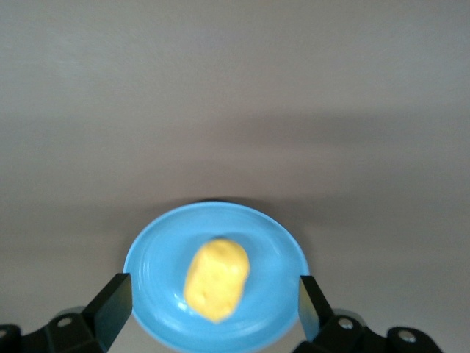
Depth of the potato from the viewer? I'd say 26.4 cm.
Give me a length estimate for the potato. Estimated 8.0 cm.
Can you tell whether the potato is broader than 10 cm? No
